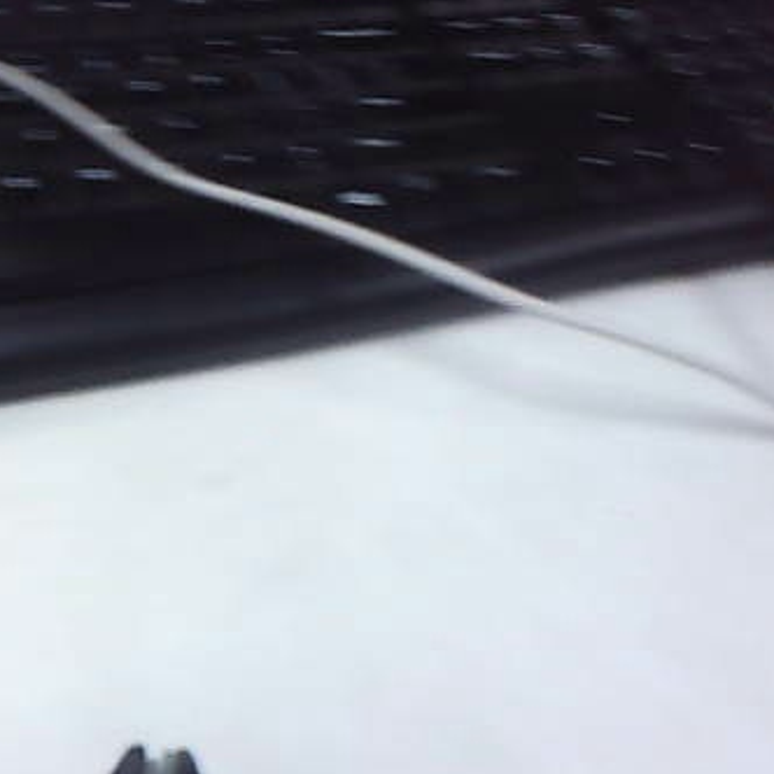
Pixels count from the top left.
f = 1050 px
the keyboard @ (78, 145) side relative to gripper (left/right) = Left
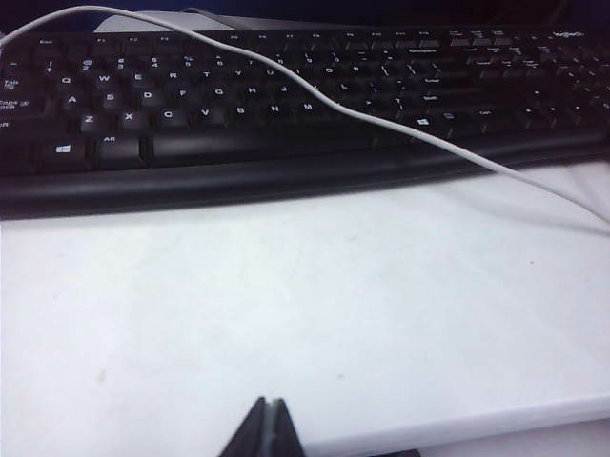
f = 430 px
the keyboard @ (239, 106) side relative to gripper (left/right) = Left
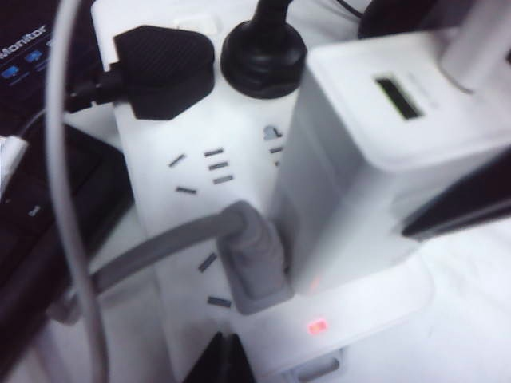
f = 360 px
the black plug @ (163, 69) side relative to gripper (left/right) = Left
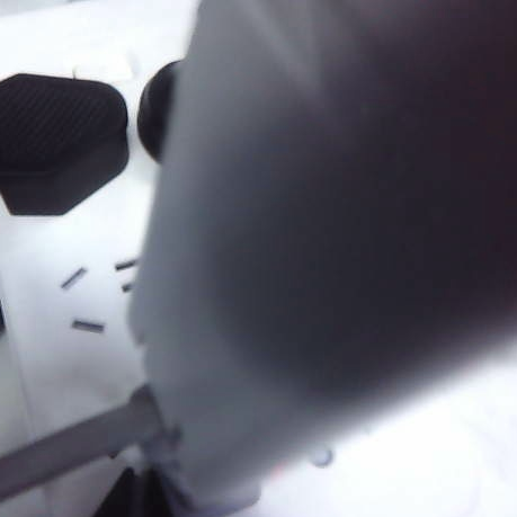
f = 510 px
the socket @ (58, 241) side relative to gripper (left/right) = Left
